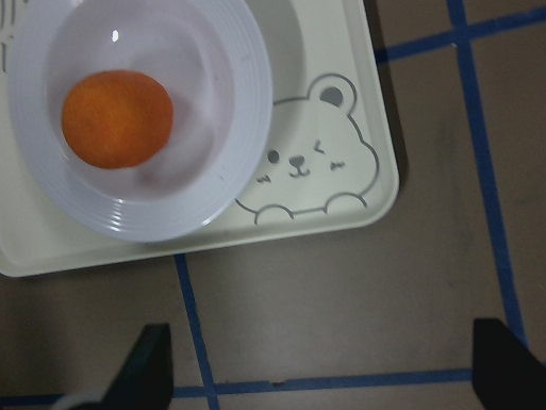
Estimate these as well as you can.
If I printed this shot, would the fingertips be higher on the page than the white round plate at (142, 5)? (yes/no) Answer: no
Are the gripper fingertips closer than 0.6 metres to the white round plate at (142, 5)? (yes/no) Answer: yes
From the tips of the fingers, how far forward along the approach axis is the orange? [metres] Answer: about 0.174 metres
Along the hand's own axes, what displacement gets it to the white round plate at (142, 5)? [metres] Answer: left: 0.118 metres, up: 0.145 metres and forward: 0.230 metres
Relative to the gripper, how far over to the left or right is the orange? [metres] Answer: left: 0.121 metres
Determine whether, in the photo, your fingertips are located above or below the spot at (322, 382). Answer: above
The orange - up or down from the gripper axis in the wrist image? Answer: up
